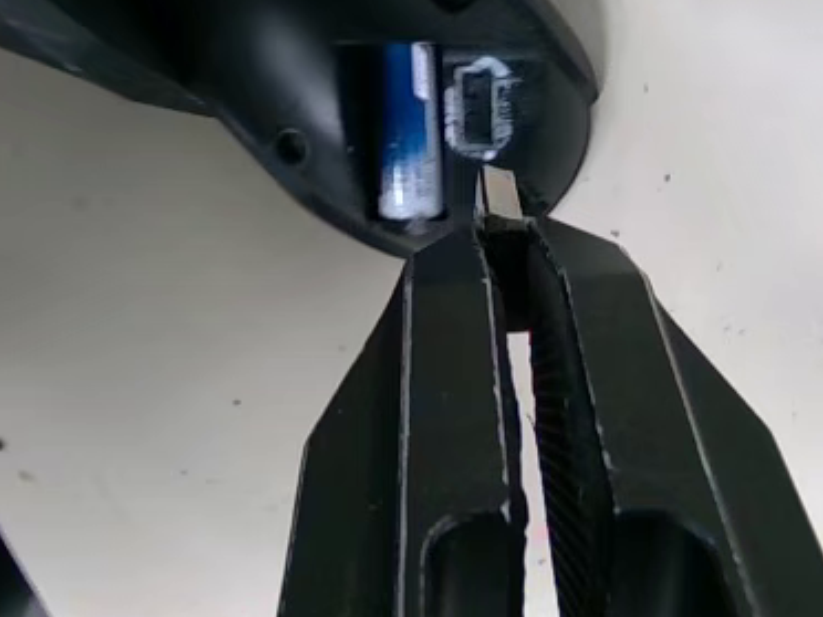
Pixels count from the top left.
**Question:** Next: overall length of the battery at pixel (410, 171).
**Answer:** About 3.2 cm.

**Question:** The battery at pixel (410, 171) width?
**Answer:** Approximately 1.0 cm.

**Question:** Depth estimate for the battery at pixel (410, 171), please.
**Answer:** Estimated at 16.0 cm.

